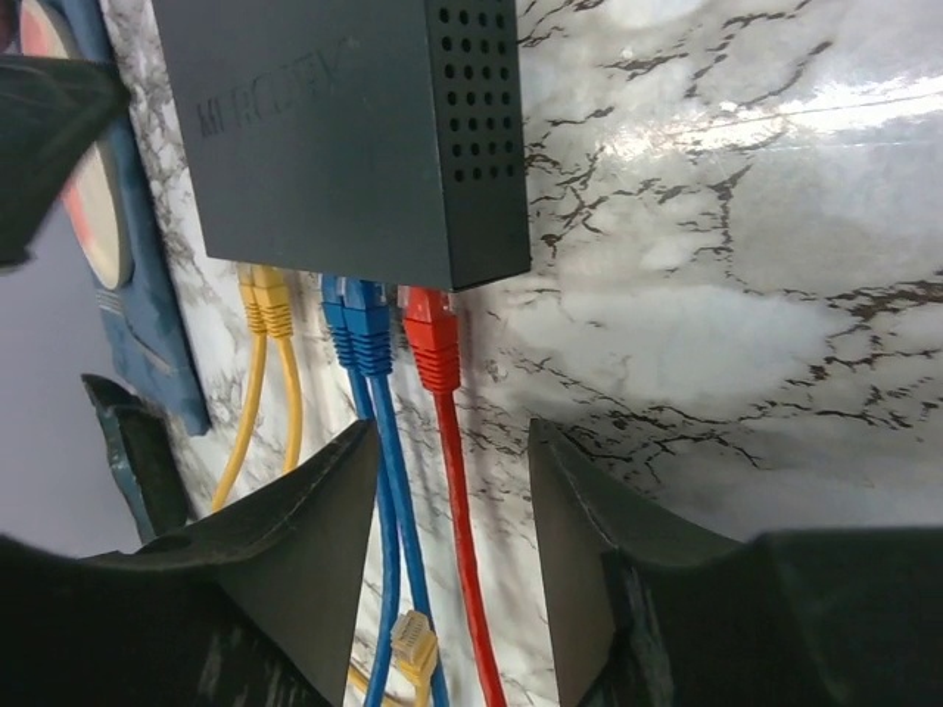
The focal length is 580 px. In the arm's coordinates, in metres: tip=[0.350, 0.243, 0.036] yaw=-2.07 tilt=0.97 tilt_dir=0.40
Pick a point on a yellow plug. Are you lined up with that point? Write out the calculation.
Yellow plug: pixel (414, 641)
Where the gripper would land if lowered vertically: (505, 412)
Offset right in the picture ≈ -0.014 m
Offset up in the picture ≈ -0.076 m
Picture right, in the arm's axes = (cos(yaw), sin(yaw)) = (cos(-2.07), sin(-2.07)) = (-0.479, -0.878)
Picture up, in the arm's axes = (-sin(yaw), cos(yaw)) = (0.878, -0.479)
Move = offset right × picture right + offset up × picture up = -0.014 × (-0.479, -0.878) + (-0.076) × (0.878, -0.479) = (-0.060, 0.049) m
Goal = tip + move = (0.350, 0.243) + (-0.060, 0.049) = (0.290, 0.292) m
Distance to move = √((-0.060)² + 0.049²) = 0.077 m
Lined up (within 0.02 m)? 0.077 ≥ 0.02, so no
